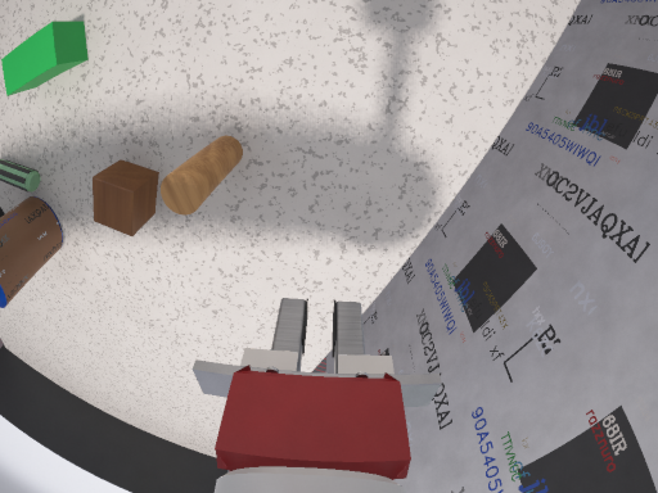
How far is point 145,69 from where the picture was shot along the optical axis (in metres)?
0.18

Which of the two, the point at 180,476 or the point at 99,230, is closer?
the point at 99,230

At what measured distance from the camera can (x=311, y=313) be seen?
30.2cm

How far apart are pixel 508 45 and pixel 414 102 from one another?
85 mm

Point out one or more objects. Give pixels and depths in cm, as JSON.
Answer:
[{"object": "cylinder", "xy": [201, 175], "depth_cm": 15.2}, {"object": "screwdriver", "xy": [19, 176], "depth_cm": 19.9}, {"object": "block", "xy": [45, 55], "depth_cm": 12.9}, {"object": "cube", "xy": [125, 197], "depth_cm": 19.1}, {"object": "can", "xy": [26, 244], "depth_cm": 20.1}]

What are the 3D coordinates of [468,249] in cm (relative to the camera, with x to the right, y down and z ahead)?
(28.9, 0.7, 60.2)

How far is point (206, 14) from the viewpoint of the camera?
6.25 inches

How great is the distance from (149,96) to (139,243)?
5.53 inches

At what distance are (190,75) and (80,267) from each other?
0.27 metres

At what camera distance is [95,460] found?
43.6 cm

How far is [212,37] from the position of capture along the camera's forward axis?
169 millimetres

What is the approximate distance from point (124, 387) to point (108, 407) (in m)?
0.19

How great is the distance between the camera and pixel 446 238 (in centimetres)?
69.7

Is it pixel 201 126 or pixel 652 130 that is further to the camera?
pixel 652 130

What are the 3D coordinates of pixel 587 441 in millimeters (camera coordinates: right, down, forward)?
(292, 219, 214)

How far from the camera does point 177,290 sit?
29.4 centimetres

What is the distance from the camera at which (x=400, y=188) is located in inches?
8.95

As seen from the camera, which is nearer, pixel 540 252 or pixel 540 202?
pixel 540 252
